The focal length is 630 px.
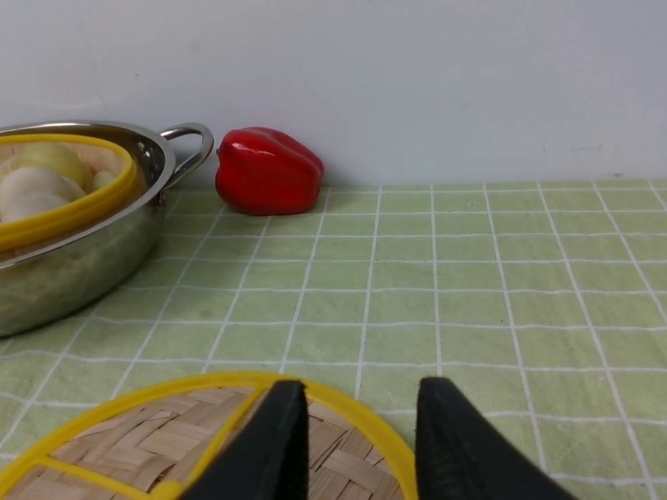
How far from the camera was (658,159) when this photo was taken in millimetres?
494

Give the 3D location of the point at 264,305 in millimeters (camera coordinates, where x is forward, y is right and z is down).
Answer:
(390, -43, 35)

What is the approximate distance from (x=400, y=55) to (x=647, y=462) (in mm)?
321

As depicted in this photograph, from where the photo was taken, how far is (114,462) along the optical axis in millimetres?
271

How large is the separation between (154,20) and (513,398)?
14.63 inches

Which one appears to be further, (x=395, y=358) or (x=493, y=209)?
(x=493, y=209)

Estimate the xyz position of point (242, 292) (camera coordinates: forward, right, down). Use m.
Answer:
(0.406, -0.059, 0.027)

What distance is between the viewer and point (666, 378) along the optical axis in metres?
0.310

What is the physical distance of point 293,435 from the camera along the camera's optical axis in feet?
0.309

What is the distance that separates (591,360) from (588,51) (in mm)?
242

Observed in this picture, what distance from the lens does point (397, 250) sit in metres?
0.438

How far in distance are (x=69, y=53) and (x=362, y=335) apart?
33.3 cm

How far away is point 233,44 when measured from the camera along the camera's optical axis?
480 mm

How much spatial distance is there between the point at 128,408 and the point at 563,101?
1.224 ft

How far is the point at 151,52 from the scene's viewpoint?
0.490 m

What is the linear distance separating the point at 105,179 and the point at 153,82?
0.321 feet

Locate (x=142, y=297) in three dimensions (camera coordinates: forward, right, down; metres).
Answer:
(0.405, -0.123, 0.031)

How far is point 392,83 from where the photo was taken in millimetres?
483

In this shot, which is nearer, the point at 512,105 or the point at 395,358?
the point at 395,358

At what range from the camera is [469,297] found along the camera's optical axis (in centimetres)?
38.2
